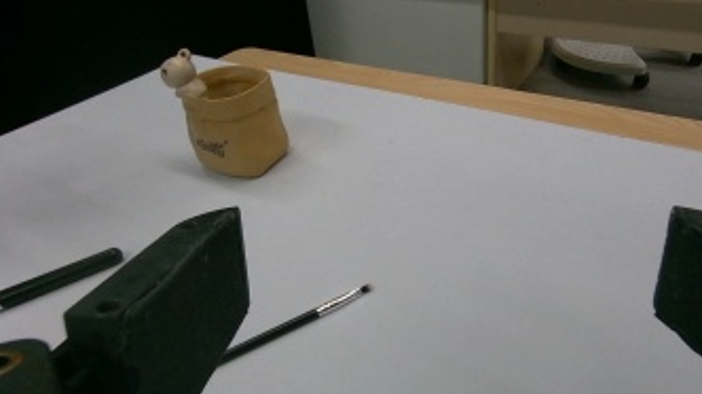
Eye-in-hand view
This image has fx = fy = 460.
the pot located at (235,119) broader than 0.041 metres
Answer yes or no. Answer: Yes.
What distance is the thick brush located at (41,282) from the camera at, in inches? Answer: Around 12.1 inches.
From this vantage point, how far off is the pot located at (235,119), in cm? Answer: It's roughly 36.8 centimetres from the lens.
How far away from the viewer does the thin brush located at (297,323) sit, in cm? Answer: About 27.0 centimetres.
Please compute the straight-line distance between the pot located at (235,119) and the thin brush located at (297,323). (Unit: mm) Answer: ~183 millimetres
